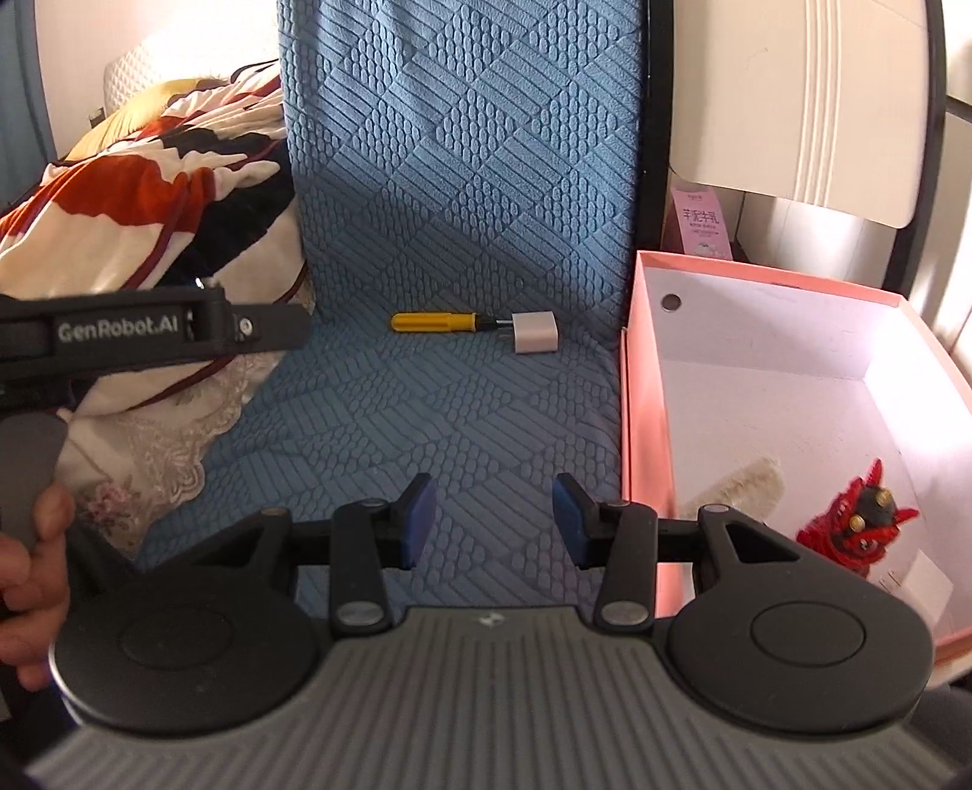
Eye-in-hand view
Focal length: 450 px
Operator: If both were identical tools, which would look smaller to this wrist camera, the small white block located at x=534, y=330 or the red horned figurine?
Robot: The small white block.
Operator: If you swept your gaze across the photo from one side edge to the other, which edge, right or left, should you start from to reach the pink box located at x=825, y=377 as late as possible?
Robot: Left.
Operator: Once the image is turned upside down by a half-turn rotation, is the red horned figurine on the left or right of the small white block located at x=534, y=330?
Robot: Left.
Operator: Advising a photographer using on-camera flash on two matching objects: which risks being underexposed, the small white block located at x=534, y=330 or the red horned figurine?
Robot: The small white block.
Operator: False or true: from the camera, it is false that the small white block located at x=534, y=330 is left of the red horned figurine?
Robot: False.
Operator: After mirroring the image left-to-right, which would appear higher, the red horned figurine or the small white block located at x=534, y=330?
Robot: The small white block.
